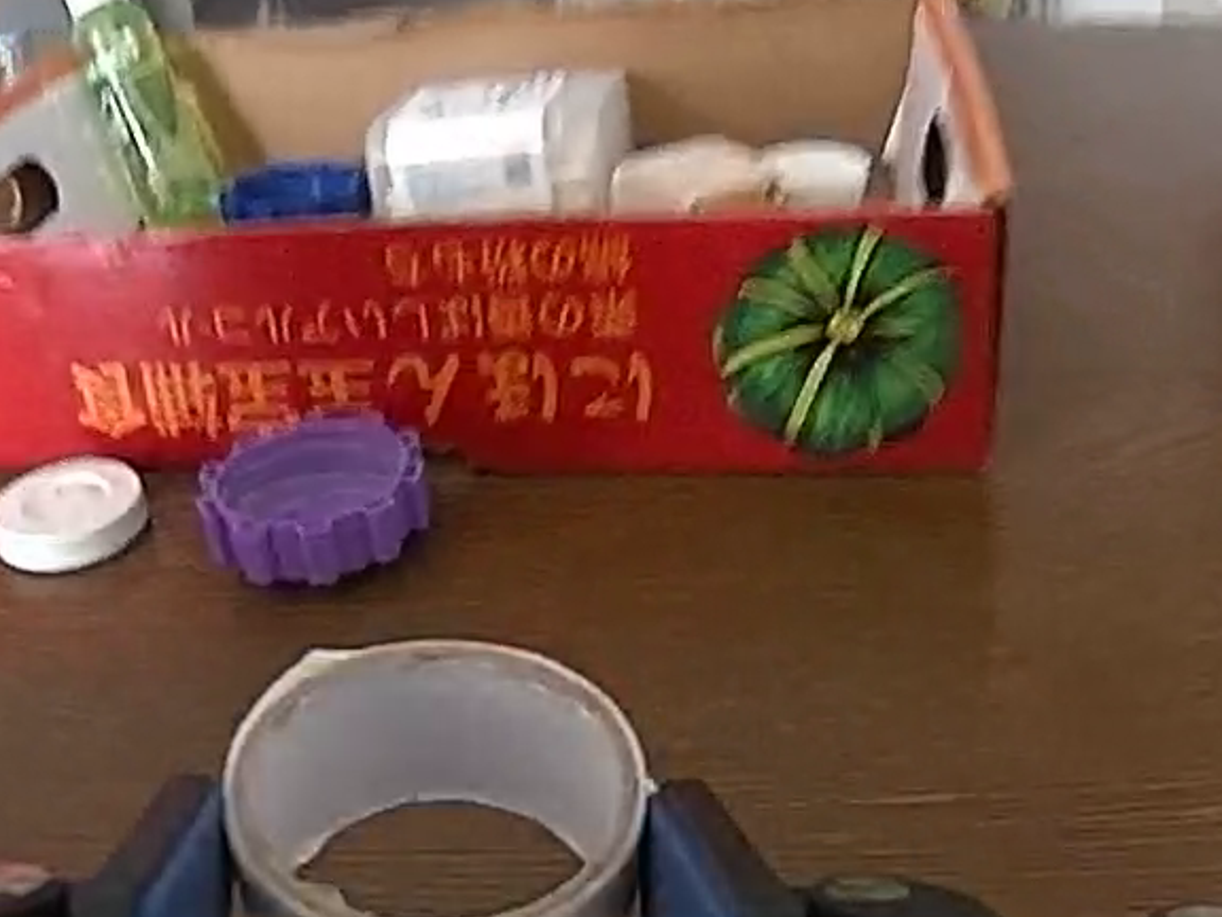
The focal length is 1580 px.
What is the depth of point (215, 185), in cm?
59.7
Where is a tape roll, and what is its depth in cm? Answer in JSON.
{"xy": [433, 856], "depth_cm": 27.7}
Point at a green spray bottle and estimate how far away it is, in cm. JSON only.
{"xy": [147, 102], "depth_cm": 58.3}
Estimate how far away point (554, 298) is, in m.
0.376
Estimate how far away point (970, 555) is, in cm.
34.7
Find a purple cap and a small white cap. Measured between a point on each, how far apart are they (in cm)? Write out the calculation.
Purple cap: pixel (312, 506), depth ≈ 36.2 cm
Small white cap: pixel (68, 516), depth ≈ 39.6 cm
Offset in the image plane ≈ 6.6 cm
Depth offset = 39.6 − 36.2 = 3.4 cm
Straight-line distance = √(offset in the image plane² + depth offset²) = √(6.6² + 3.4²) = 7.4 cm
